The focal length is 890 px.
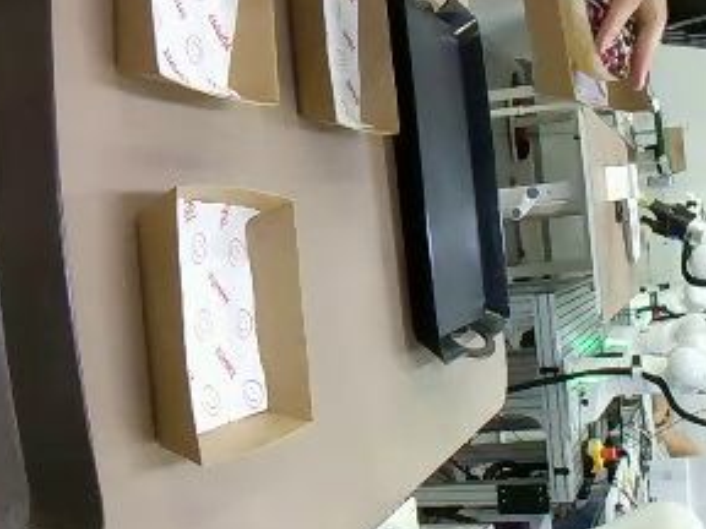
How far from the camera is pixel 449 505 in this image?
260.3cm

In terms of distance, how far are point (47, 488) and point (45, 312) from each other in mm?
75

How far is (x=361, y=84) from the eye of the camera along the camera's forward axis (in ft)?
2.473

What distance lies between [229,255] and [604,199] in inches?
81.82

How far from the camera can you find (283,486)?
0.570m

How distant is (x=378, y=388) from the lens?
73.3 cm

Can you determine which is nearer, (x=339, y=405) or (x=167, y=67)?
(x=167, y=67)

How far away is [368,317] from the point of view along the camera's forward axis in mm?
732

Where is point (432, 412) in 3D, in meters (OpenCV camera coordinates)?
(0.076, 0.144, 0.855)

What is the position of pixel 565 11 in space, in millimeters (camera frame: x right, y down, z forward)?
(131, -162, 536)

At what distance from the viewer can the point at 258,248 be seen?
1.834ft

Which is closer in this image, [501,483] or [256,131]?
[256,131]

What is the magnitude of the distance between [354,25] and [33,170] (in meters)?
0.446

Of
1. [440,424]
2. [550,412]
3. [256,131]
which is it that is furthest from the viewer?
[550,412]

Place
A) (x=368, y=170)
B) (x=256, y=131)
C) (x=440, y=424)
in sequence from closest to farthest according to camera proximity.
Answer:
1. (x=256, y=131)
2. (x=368, y=170)
3. (x=440, y=424)

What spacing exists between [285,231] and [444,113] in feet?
1.473

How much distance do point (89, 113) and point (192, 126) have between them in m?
0.093

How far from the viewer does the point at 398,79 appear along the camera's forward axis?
0.840 metres

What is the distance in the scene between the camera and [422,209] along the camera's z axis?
31.87 inches

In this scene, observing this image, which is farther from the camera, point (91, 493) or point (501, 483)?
point (501, 483)

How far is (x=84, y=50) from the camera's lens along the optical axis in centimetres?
42.6

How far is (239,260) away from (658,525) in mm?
624

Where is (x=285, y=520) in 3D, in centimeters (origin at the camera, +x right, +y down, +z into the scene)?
(-4.7, 16.6, 56.5)
